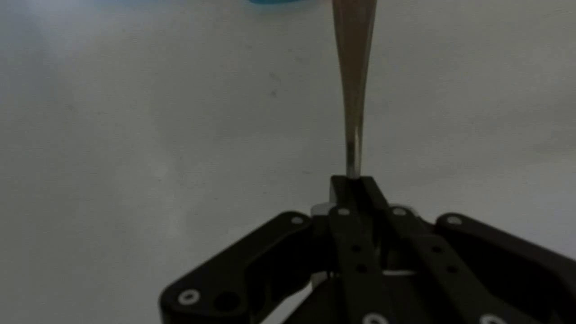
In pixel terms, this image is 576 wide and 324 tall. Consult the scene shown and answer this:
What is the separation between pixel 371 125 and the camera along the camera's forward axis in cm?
24.0

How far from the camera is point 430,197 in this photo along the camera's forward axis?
26.0cm

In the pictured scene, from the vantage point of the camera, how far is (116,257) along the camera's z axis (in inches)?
10.73

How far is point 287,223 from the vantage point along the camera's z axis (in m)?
0.12

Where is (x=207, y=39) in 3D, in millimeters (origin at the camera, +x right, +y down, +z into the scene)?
(-54, -81, 217)

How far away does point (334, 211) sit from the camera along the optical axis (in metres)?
0.13

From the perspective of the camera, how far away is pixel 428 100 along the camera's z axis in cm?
23.4

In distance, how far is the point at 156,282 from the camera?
28.3cm

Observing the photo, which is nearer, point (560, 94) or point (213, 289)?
point (213, 289)

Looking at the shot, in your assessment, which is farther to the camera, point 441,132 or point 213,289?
point 441,132

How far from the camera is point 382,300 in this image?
0.07 m

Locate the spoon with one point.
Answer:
[355,81]

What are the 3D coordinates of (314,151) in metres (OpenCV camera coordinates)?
(0.018, -0.009, 0.246)

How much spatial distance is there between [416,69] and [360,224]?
15.4 centimetres

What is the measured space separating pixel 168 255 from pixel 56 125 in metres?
0.13

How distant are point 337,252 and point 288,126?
15.2cm

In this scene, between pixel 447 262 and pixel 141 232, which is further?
pixel 141 232

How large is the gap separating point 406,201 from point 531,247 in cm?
15.7
